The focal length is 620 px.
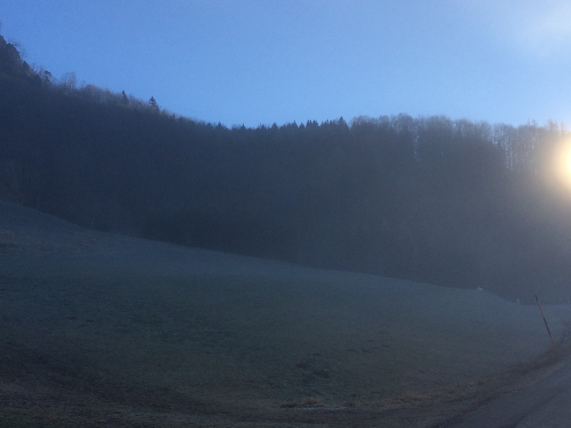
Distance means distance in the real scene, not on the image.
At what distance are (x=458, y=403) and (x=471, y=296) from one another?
3778 cm

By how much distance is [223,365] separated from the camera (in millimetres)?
18819

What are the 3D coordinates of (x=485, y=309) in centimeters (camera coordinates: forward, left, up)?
(4042, -1297, -626)

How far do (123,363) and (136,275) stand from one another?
17966 millimetres

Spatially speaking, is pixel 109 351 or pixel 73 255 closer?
pixel 109 351

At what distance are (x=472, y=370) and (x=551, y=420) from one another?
1060 centimetres

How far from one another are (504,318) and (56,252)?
31.1m

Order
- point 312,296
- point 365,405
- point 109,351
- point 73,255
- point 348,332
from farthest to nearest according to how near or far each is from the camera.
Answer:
point 73,255 → point 312,296 → point 348,332 → point 109,351 → point 365,405

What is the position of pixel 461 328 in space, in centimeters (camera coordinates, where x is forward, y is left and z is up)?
(3052, -860, -564)

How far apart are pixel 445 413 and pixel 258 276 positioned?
2964 centimetres

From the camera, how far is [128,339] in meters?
20.6

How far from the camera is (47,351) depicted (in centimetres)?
1790

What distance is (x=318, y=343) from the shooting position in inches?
894

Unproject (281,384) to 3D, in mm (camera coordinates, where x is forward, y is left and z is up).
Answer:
(17429, 121, -4861)

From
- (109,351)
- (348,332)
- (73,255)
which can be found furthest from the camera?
(73,255)

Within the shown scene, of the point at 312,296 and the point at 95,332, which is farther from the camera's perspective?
the point at 312,296

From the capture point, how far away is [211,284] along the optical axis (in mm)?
34383

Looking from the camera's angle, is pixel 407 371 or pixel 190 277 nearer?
pixel 407 371

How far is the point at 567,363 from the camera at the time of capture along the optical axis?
19268 millimetres

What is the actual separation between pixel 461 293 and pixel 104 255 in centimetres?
2909

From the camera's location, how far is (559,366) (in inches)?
745

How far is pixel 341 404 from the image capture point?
15440 mm

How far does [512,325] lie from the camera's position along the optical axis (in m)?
34.0
